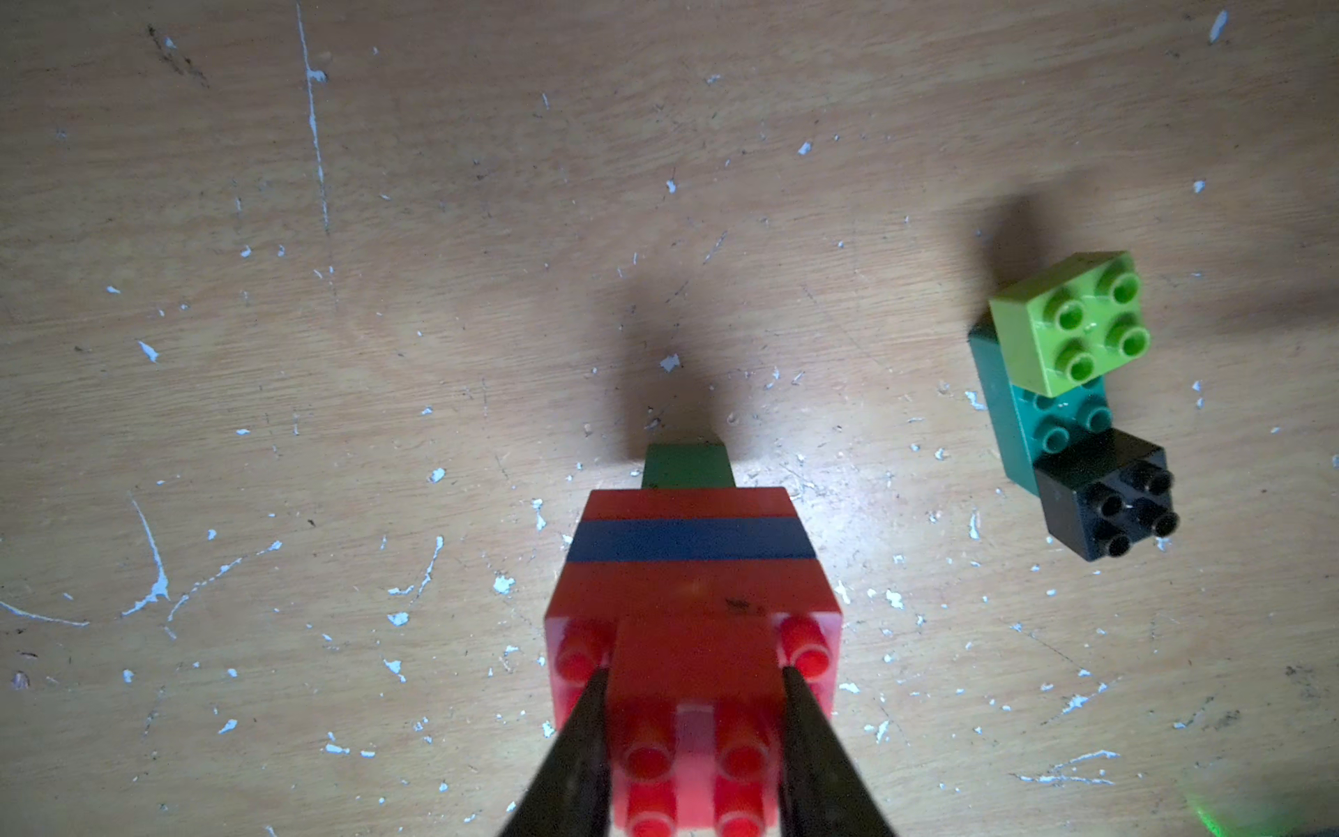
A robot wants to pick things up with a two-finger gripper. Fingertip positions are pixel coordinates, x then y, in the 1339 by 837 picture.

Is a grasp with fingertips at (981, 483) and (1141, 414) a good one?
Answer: Yes

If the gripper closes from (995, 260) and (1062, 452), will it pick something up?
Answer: No

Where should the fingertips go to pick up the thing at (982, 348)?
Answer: [[976, 463], [1126, 380]]

